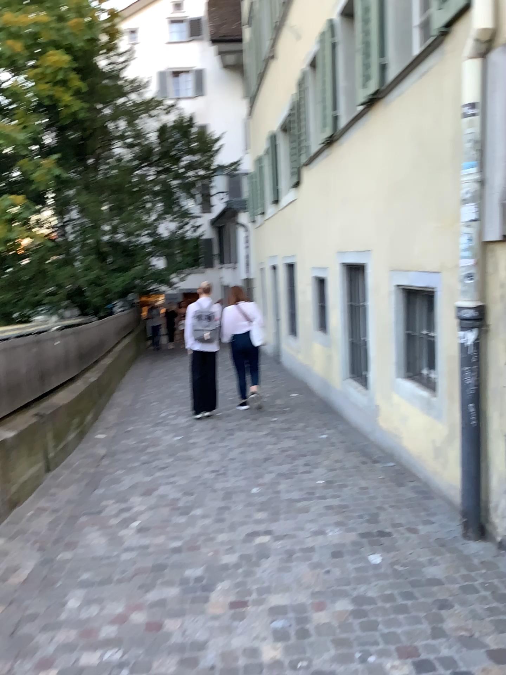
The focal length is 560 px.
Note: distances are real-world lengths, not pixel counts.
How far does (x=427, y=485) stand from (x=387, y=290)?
63.8 inches

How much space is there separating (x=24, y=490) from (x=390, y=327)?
328 centimetres

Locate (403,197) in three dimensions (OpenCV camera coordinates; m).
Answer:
(1.17, -1.02, 4.34)

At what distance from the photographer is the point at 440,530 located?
3416mm

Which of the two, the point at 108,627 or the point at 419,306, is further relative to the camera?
the point at 419,306

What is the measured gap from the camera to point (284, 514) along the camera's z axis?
12.6ft

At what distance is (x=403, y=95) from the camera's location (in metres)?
4.23

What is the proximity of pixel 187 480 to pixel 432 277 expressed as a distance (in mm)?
2569

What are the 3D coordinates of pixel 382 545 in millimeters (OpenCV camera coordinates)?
(755, 1251, 3252)

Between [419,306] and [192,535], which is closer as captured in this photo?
[192,535]

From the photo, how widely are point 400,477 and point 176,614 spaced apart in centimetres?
227

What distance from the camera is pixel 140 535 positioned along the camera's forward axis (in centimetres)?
367

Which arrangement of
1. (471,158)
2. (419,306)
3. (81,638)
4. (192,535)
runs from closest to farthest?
(81,638)
(471,158)
(192,535)
(419,306)

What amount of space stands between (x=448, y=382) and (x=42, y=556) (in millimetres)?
2794

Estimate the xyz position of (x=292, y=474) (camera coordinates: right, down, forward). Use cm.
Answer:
(34, 120, 467)

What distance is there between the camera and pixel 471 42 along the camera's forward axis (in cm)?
294

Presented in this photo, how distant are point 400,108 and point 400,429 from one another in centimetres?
258

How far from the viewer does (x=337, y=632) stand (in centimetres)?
246

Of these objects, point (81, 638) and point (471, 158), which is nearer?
point (81, 638)

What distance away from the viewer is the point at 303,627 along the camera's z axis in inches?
99.1

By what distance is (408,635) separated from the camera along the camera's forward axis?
2.41 meters

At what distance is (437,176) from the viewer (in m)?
3.70

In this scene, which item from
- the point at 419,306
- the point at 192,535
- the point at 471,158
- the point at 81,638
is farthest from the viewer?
the point at 419,306
